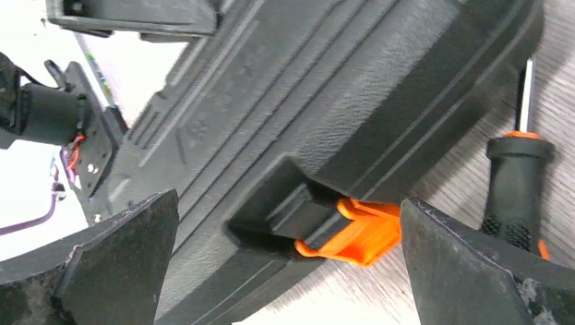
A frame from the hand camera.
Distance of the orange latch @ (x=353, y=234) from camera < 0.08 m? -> No.
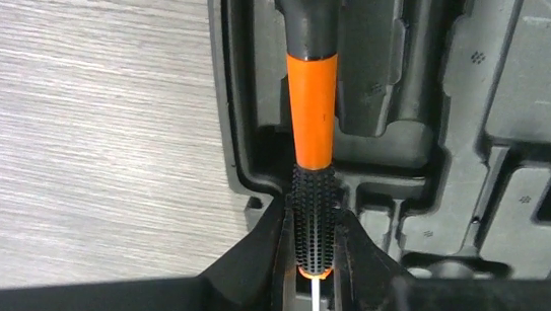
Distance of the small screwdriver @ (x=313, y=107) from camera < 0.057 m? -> No.
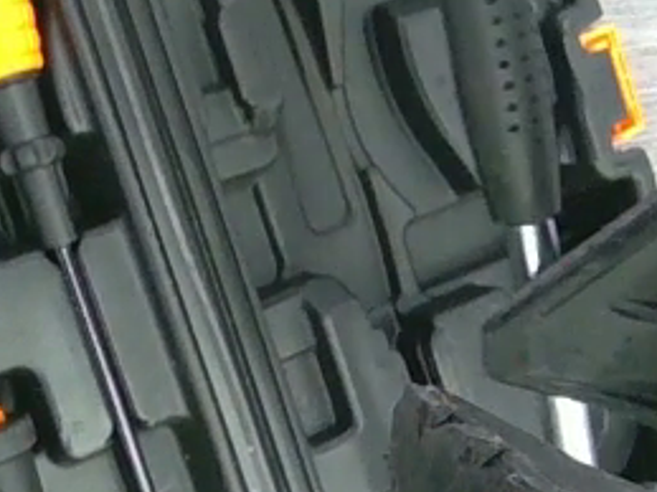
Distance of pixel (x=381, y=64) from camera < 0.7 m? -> Yes.
